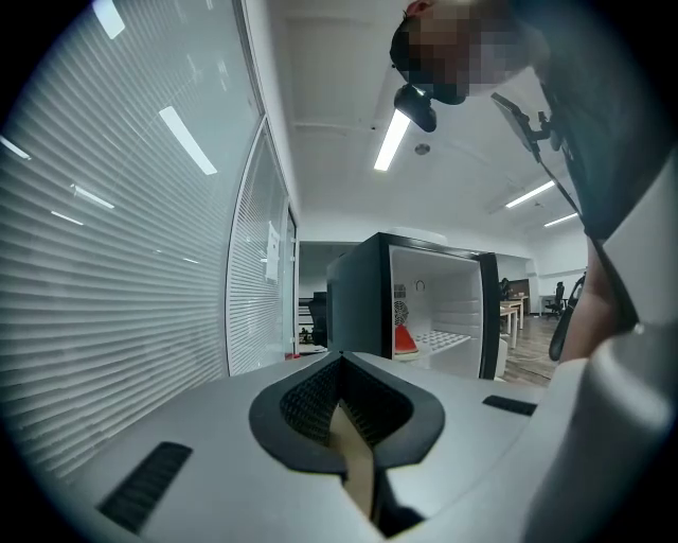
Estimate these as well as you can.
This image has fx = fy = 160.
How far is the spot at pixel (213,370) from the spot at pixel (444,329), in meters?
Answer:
Looks like 0.924 meters.
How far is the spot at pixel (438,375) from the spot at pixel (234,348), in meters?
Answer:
Looks like 0.886 meters.
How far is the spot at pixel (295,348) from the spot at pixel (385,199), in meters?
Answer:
Looks like 3.316 meters.
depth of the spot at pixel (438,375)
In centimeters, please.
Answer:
6.7 centimeters.
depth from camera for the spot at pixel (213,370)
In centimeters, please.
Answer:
I'd estimate 49.5 centimeters.
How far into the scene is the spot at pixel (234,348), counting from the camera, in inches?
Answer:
Estimated at 26.3 inches.
